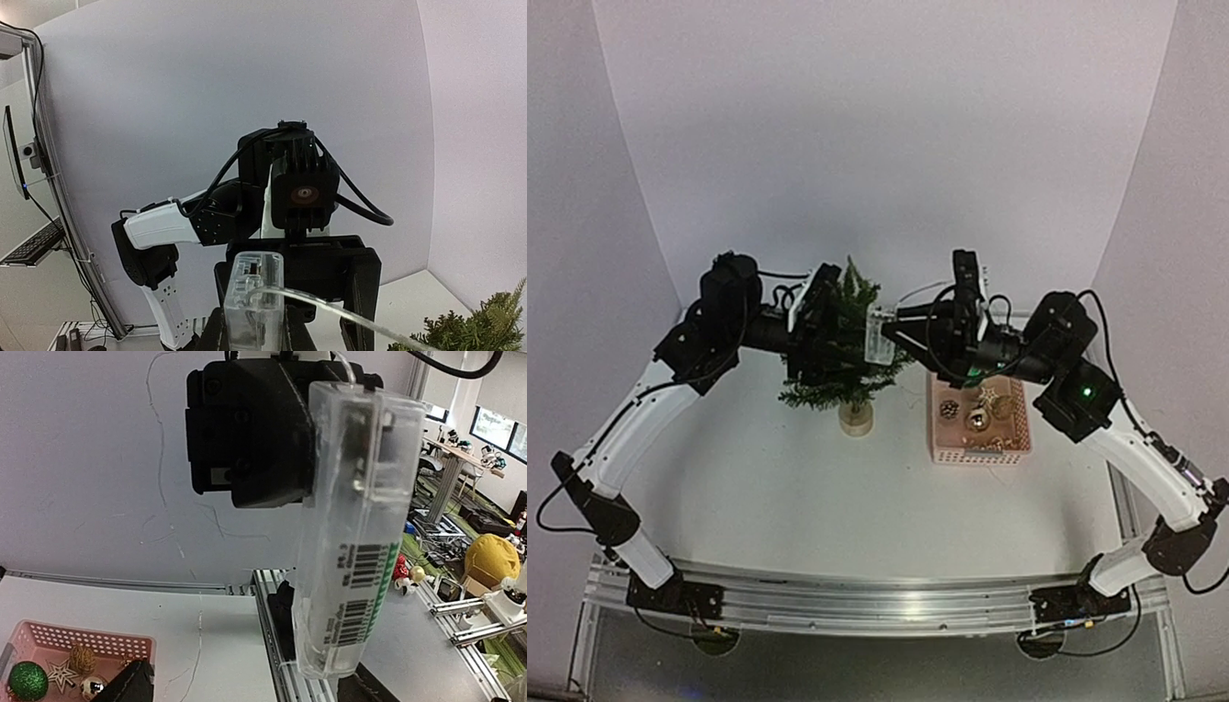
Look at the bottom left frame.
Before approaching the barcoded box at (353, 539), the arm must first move 2.1 cm right and 5.8 cm up.
